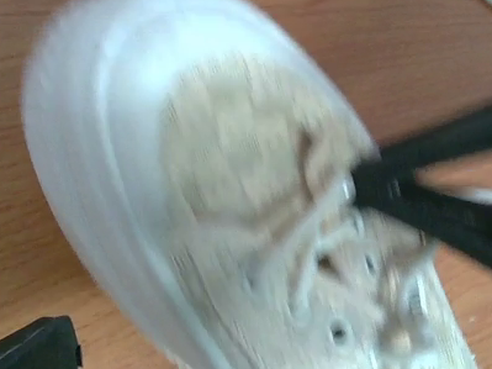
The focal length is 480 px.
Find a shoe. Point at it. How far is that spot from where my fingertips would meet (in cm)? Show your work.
Where the fingertips would meet: at (296, 347), depth ≈ 9.5 cm
Shoe: at (194, 146), depth ≈ 13.3 cm
Forward = object depth - fingertip depth = 13.3 - 9.5 = 3.8 cm
Right of the fingertips ≈ -2.8 cm
Down from the fingertips ≈ -4.2 cm
Distance = √(forward² + right² + down²) = √(3.8² + (-2.8)² + (-4.2)²) = 6.3 cm
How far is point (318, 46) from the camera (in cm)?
24.8
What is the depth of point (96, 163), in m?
0.117
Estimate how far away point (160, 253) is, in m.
0.122
